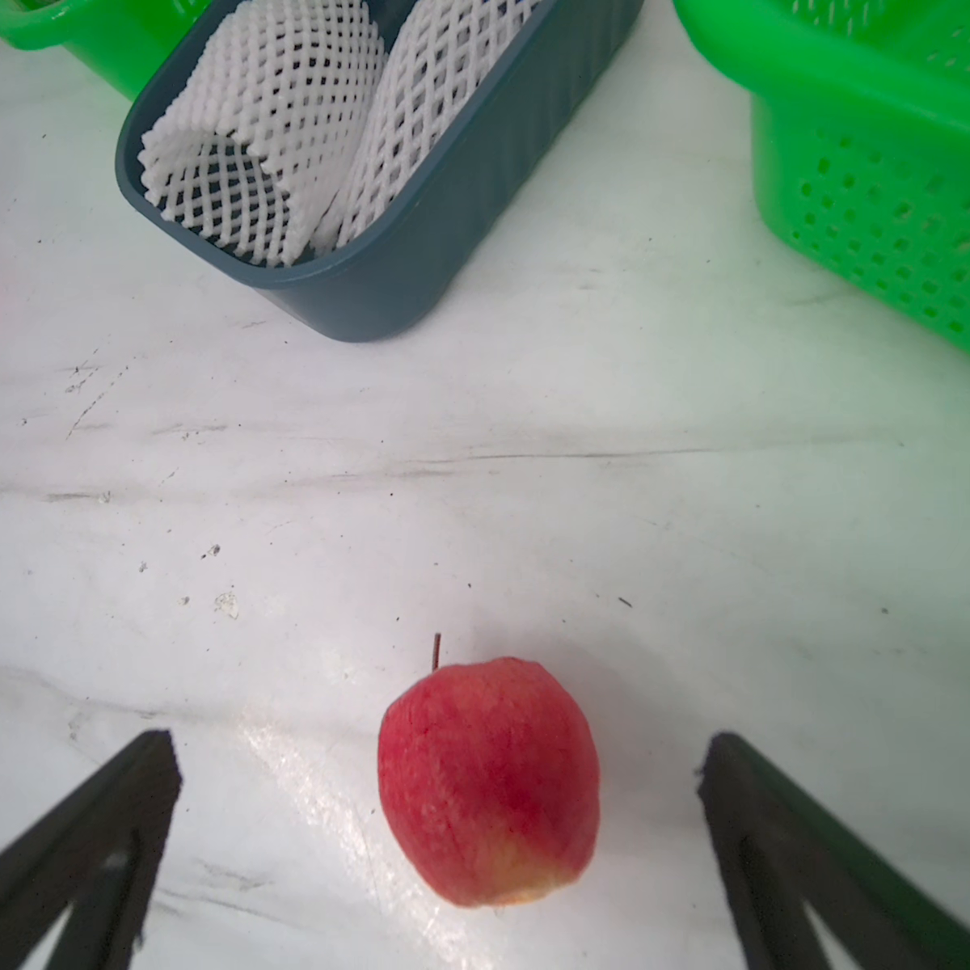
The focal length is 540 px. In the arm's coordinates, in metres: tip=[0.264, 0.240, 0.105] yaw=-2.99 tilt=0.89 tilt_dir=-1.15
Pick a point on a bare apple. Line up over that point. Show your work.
Bare apple: at (489, 807)
Spot straight below the gripper: (490, 756)
Error right in the image ≈ -0.001 m
Error up in the image ≈ -0.010 m
Image right, in the arm's axes = (cos(yaw), sin(yaw)) = (cos(-2.99), sin(-2.99)) = (-0.989, -0.151)
Image up, in the arm's axes = (-sin(yaw), cos(yaw)) = (0.151, -0.989)
Move = error right · image right + error up · image up = -0.001 · (-0.989, -0.151) + (-0.010) · (0.151, -0.989) = (-0.001, 0.010) m
Target = tip + move = (0.264, 0.240) + (-0.001, 0.010) = (0.263, 0.250) m
Length of the move = √((-0.001)² + 0.010²) = 0.010 m
Lined up before moving (within 0.02 m)? 0.010 < 0.02, so yes
